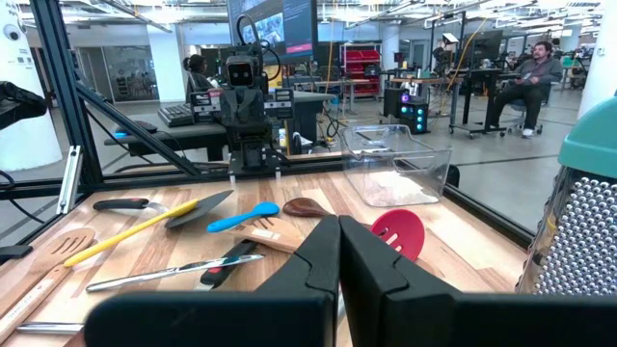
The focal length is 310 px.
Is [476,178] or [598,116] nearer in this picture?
[598,116]

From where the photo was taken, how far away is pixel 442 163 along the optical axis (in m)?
0.569

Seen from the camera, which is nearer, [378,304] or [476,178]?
[378,304]

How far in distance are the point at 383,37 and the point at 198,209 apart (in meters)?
5.264

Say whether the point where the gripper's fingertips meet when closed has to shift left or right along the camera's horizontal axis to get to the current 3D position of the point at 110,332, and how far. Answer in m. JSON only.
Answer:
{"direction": "left", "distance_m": 0.033}

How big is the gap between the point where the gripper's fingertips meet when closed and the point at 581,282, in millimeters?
168

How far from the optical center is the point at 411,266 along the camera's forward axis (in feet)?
0.224

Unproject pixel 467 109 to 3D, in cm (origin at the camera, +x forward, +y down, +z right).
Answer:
(500.1, -104.4, 254.0)

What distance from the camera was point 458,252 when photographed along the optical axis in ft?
1.430

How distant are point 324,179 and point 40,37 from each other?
62.8 cm

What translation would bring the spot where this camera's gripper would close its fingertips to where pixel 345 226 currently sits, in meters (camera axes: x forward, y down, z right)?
(-0.016, -0.003, 0.000)

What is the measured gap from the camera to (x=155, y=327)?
0.035 m

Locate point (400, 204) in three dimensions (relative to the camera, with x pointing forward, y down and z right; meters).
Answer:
(0.581, 0.056, 0.170)

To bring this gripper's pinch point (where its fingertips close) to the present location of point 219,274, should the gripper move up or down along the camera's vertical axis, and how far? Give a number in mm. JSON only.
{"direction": "down", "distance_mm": 97}

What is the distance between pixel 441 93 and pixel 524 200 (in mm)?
2896

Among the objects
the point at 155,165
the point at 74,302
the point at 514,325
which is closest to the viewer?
the point at 514,325

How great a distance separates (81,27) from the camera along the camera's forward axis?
427.1 centimetres

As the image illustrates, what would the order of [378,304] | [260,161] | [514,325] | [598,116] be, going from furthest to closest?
[260,161], [598,116], [378,304], [514,325]

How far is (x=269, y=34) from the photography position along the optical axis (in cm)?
112.4

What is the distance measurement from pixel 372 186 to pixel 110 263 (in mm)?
426

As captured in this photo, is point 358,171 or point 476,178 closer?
point 358,171

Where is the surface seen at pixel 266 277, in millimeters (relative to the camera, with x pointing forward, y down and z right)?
(395, 129, -53)

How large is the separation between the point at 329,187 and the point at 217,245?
0.293 meters

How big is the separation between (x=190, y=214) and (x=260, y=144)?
28.3 centimetres

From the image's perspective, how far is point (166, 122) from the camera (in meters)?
1.099

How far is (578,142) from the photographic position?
0.573 ft

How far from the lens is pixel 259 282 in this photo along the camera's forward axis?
1.263ft
